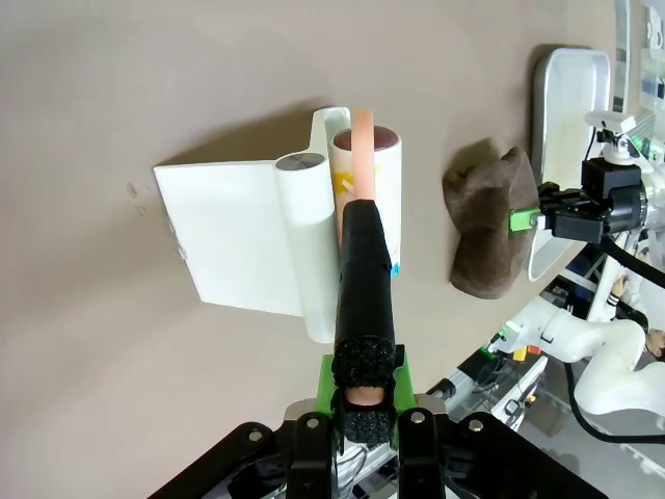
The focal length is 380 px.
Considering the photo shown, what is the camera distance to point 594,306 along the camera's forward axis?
1.698 metres

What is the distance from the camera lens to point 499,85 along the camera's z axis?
35.9cm

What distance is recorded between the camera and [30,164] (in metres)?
0.159

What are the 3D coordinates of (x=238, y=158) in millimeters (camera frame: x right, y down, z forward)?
(-62, -63, 236)

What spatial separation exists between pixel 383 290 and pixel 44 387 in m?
0.256

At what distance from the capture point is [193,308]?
260 mm

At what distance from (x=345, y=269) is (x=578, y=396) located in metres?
0.797

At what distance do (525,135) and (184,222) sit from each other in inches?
16.38

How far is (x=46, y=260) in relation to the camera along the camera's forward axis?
0.184m

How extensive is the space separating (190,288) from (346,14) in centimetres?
22.5

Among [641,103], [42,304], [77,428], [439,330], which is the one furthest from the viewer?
[641,103]

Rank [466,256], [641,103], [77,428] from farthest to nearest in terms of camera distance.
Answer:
[641,103] → [466,256] → [77,428]

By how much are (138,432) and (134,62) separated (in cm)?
28.5

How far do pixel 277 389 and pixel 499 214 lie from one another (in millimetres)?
292

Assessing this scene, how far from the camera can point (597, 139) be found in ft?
1.237

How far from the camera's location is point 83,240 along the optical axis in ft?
0.640

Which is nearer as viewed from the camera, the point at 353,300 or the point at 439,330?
the point at 353,300

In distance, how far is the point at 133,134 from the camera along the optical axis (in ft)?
0.624

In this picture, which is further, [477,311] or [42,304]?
[477,311]

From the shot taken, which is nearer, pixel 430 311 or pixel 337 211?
pixel 337 211

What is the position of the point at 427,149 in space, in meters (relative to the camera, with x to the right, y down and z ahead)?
(0.087, -0.098, 0.333)

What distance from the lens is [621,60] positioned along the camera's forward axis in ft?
3.596

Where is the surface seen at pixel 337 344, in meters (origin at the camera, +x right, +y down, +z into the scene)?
(0.001, 0.027, 0.113)
